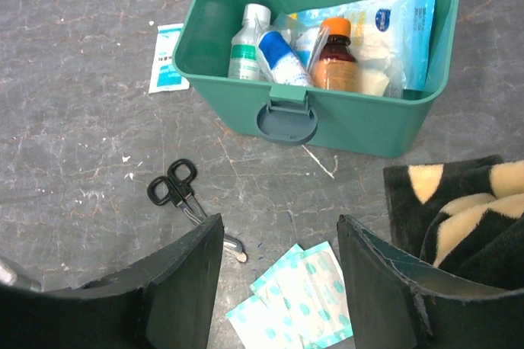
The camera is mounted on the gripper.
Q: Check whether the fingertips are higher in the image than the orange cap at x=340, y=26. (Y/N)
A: N
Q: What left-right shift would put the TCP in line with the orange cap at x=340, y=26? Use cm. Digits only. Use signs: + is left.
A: -5.3
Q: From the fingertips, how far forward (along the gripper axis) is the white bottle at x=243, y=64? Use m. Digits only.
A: 0.230
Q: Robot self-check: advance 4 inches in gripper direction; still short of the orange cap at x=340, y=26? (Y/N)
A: Y
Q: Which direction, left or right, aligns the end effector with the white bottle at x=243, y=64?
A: left
